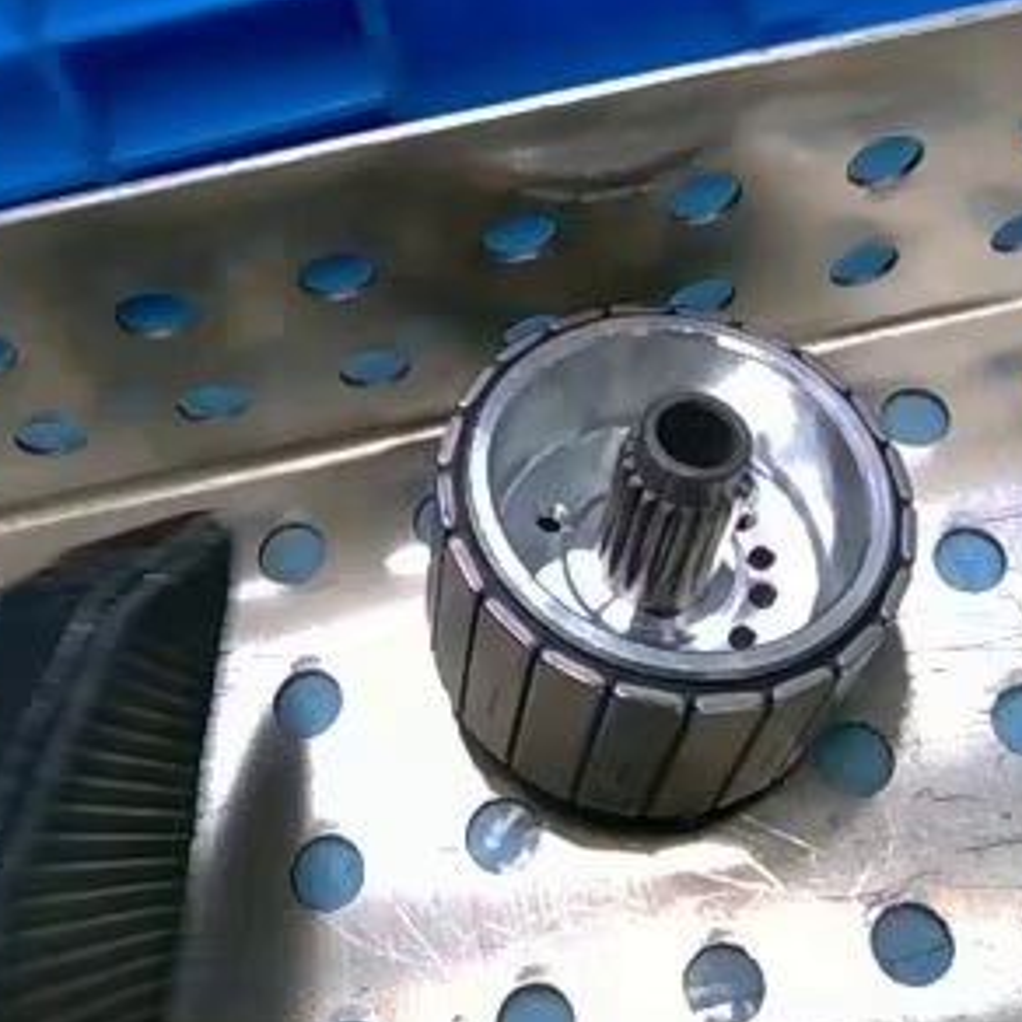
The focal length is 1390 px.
Query: Would the metal roller located at <673, 512> go between two walls 8 cm apart?
Result: Yep
Query: Checking: how far is the metal roller located at <673, 512> from my camera right now? Reply in plain English.
Result: The camera depth at the metal roller located at <673, 512> is 9.2 cm.
